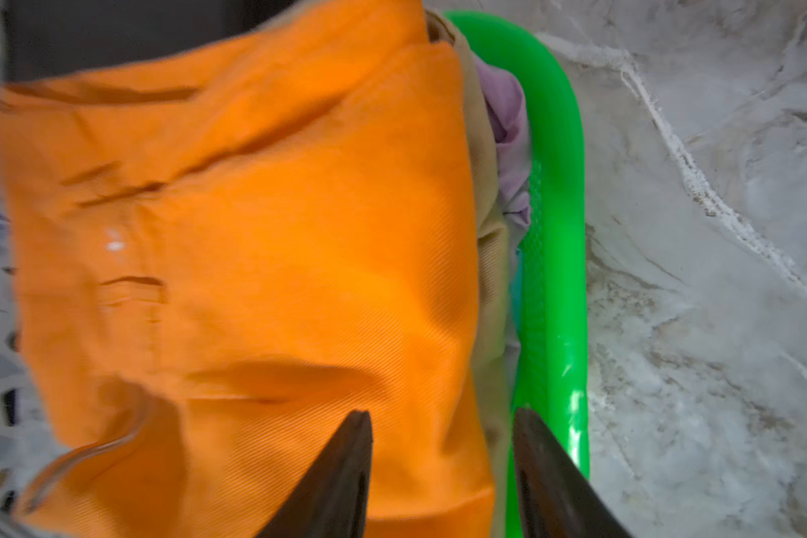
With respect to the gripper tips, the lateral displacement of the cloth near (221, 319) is 11 cm left.
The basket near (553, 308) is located 8 cm from the end effector's fingertips.
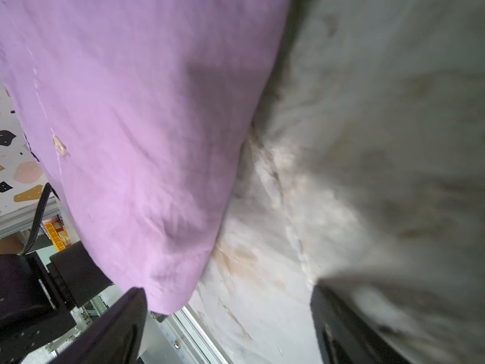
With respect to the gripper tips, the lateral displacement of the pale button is 13 cm left.
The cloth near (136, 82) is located 9 cm from the end effector's fingertips.
